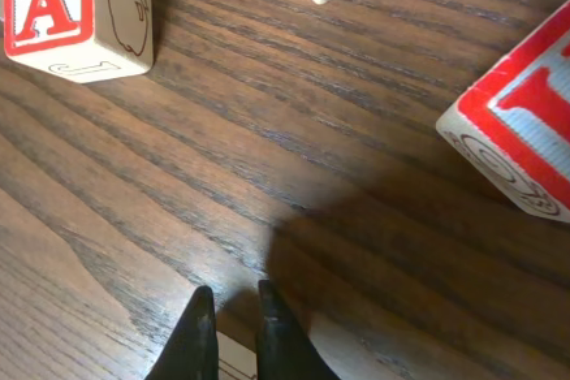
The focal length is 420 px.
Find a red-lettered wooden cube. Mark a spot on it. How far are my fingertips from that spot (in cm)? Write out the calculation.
Where the fingertips would meet: at (222, 320), depth ≈ 9.5 cm
Red-lettered wooden cube: at (78, 4), depth ≈ 10.5 cm
Forward = object depth - fingertip depth = 10.5 - 9.5 = 1.0 cm
Right of the fingertips ≈ -3.6 cm
Down from the fingertips ≈ -7.5 cm
Total distance = √(forward² + right² + down²) = √(1.0² + (-3.6)² + (-7.5)²) = 8.4 cm
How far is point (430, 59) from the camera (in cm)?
10.4
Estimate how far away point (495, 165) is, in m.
0.083
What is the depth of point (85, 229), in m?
0.137
